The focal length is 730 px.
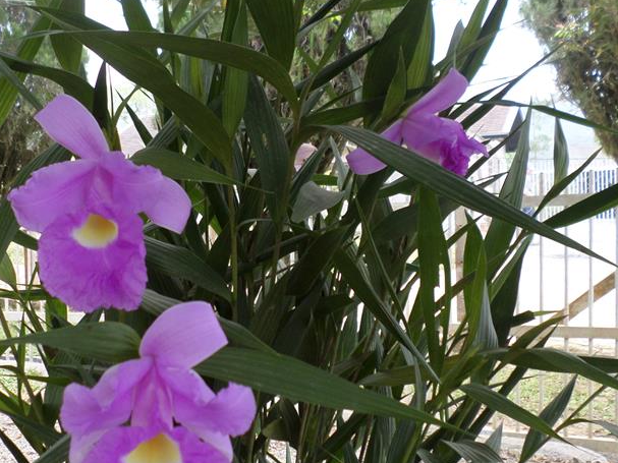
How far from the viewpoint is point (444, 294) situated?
2.06ft

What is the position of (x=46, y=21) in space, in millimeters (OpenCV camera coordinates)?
(-188, -150, 505)

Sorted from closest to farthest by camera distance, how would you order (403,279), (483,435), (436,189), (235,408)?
(235,408) → (436,189) → (403,279) → (483,435)

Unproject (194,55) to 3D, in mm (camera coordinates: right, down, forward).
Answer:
(-57, -88, 359)

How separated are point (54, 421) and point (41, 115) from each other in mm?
337

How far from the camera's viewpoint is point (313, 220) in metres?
0.75

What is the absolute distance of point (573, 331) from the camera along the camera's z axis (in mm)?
2910

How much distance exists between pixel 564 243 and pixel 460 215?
315cm

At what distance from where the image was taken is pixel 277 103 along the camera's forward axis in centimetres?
114

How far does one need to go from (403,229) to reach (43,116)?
0.30m

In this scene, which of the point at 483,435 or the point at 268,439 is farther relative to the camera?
the point at 483,435

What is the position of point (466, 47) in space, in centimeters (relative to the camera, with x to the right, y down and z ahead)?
(12, -14, 57)

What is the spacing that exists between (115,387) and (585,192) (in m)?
5.38

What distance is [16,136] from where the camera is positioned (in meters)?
5.20

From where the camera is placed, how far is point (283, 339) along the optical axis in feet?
1.83

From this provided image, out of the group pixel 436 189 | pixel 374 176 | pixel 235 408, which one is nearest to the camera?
pixel 235 408

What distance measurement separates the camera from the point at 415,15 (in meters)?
0.51

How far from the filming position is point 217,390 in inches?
22.3

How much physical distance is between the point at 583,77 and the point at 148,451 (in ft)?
14.8

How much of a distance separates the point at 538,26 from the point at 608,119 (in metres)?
1.00

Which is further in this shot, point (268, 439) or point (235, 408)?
point (268, 439)

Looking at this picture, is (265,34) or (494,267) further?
(494,267)

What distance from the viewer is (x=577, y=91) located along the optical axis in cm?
442
